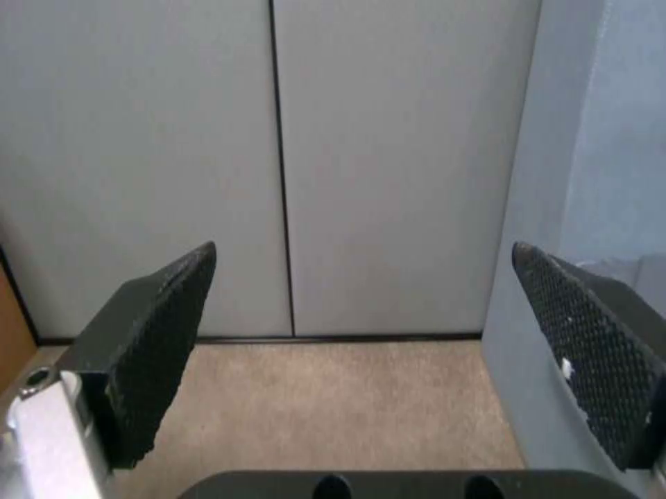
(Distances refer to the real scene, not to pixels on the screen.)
The Euclidean distance from pixel column 84, row 105 to pixel column 177, row 454 measures 0.455 m.
Taking pixel column 166, row 175 as the reference, pixel column 87, row 300 is farther away by 0.106 m.
Measured from the camera, pixel column 177, row 454 is 0.565 m away.
Along the camera's viewing axis, pixel column 306, row 41 is 0.511 m out.
Going straight from pixel column 319, row 294 to pixel column 576, row 82 covers 0.499 m.
Seen from the camera, pixel column 84, row 105 lies at a depth of 0.545 m.
